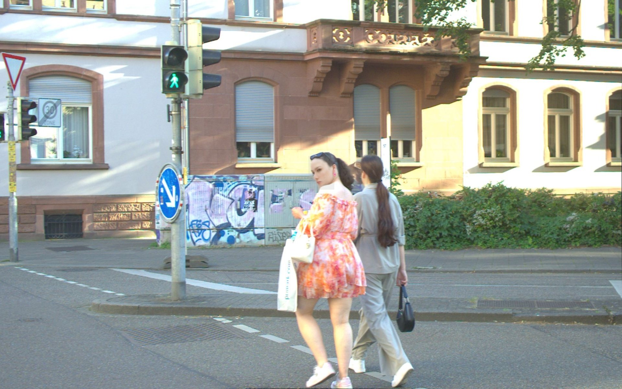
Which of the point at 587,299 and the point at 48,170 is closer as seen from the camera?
the point at 587,299

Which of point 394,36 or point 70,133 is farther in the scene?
point 394,36

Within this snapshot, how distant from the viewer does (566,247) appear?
23.3 m

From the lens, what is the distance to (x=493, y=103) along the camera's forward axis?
3370 centimetres

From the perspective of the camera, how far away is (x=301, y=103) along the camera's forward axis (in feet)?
99.3

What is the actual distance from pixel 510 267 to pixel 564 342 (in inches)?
399

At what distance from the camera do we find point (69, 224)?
91.5 feet

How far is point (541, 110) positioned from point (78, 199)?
14.4m

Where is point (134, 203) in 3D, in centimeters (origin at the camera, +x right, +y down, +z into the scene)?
(-445, 32, 2835)

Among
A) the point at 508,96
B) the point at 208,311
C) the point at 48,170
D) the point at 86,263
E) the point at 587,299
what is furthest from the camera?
the point at 508,96

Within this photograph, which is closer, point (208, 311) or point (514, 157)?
point (208, 311)

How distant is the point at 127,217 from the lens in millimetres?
28322

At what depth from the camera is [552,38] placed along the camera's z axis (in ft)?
111

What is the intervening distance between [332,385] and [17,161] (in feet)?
68.7

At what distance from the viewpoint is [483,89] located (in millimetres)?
32880

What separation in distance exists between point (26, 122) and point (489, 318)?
18.4 m

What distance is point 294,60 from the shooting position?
3014 centimetres

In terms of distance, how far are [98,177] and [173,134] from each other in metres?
2.25

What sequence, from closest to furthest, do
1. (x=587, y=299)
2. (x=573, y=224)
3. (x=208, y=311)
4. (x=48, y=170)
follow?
(x=208, y=311)
(x=587, y=299)
(x=573, y=224)
(x=48, y=170)

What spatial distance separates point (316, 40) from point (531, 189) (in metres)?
7.08

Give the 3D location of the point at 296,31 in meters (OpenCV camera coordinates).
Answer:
(-0.34, -4.29, 30.20)

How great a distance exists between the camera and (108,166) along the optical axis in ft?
92.3

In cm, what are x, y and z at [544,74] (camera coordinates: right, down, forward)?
(718, -351, 3383)
